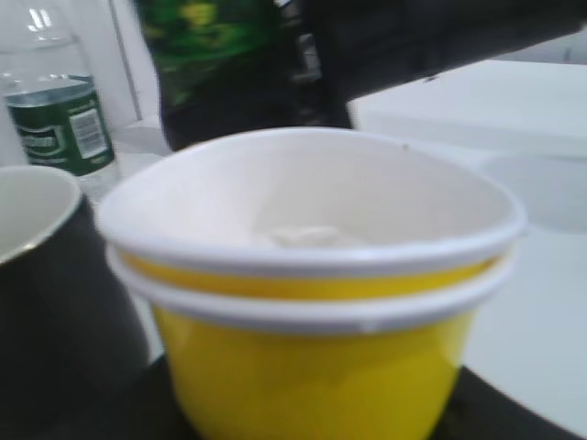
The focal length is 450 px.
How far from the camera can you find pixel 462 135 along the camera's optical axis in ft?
1.331

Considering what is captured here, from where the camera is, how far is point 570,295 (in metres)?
0.220

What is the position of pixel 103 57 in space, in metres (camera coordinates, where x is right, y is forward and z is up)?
(-0.192, 0.459, 0.149)

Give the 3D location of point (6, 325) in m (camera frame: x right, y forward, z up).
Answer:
(-0.083, 0.131, -0.035)

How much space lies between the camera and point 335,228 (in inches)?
4.77

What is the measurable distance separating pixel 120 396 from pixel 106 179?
0.289 metres

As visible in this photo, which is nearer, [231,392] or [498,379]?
[231,392]

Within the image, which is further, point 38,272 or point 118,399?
point 38,272

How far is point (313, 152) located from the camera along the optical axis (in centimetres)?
11.8

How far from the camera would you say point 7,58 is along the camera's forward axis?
0.965 feet

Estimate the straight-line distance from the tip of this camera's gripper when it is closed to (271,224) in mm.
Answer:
28

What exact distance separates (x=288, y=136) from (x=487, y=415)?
7.5 cm

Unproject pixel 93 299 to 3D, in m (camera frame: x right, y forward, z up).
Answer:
(-0.068, 0.154, -0.032)

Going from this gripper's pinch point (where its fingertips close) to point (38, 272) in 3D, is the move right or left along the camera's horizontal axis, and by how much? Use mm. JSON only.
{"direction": "left", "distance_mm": 78}

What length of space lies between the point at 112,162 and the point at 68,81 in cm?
6.4

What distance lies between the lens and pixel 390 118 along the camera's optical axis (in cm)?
45.8

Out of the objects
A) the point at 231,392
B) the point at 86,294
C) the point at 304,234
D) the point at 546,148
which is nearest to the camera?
the point at 231,392

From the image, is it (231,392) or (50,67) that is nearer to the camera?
(231,392)

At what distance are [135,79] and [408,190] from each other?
1.518ft

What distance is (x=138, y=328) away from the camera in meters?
0.182

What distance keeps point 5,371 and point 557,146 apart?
15.70 inches

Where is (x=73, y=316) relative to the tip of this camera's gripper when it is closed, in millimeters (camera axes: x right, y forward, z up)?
(-73, 27, -4)

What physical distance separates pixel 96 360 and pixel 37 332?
0.024 metres

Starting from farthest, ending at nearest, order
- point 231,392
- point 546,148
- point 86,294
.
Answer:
point 546,148
point 86,294
point 231,392

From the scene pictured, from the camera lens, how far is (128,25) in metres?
0.479

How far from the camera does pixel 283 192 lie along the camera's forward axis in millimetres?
121

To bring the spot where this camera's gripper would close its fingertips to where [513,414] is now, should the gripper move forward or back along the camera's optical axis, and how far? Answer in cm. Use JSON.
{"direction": "back", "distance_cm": 5.2}
